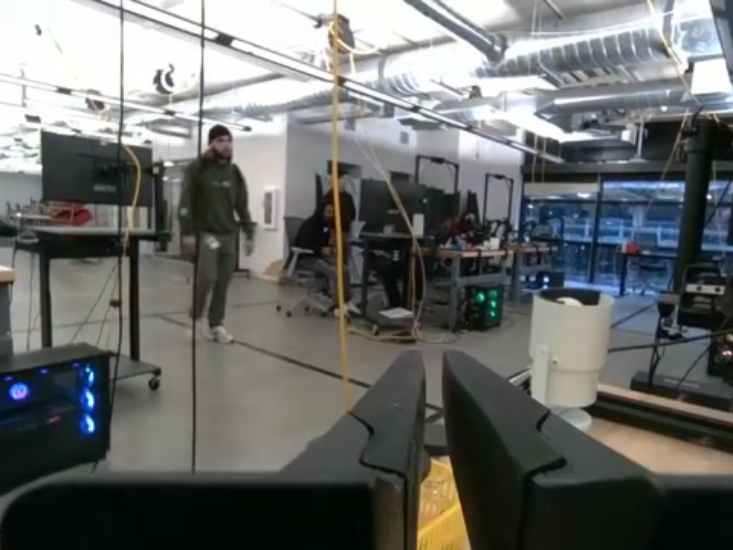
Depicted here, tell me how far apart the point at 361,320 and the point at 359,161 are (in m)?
2.026

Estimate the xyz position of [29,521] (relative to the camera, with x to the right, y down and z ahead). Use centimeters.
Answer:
(-2.5, 1.8, 3.7)

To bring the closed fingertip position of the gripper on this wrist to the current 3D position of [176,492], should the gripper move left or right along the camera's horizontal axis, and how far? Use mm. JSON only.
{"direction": "left", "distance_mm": 28}

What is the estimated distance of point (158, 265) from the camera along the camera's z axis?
22.060 ft

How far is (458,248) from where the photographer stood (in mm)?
4532

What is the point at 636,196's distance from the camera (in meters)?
5.007

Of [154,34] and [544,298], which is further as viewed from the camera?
[154,34]

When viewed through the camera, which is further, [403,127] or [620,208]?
[403,127]

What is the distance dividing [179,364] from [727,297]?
3413 millimetres

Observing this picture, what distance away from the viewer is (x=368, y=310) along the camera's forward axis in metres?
4.628

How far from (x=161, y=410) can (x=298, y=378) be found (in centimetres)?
84.4

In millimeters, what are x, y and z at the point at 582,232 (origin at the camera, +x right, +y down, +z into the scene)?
(2314, -449, 5205)

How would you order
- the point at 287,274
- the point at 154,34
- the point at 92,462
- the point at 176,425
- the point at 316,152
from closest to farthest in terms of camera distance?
the point at 92,462 < the point at 176,425 < the point at 154,34 < the point at 287,274 < the point at 316,152

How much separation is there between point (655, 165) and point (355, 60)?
3.273 meters

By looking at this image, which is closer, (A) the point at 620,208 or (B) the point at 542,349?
(B) the point at 542,349

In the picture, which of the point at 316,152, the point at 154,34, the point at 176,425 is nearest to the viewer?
the point at 176,425

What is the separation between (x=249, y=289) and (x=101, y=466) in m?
3.845

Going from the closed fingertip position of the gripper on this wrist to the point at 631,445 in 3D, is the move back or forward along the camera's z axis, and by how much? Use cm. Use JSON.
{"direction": "forward", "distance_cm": 51.9}

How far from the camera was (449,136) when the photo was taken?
5.659m

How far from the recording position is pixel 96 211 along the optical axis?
2.759 meters

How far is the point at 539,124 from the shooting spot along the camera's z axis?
5285 millimetres

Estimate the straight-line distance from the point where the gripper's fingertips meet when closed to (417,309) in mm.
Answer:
4478

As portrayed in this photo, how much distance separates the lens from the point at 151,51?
4.781 m

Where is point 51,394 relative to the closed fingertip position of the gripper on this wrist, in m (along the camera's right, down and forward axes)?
(-1.328, 0.480, 1.981)

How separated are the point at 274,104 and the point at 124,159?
10.278 ft

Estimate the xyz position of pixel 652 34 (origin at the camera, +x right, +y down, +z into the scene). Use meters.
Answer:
(2.215, -1.860, 3.730)

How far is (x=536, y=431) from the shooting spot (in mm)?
67
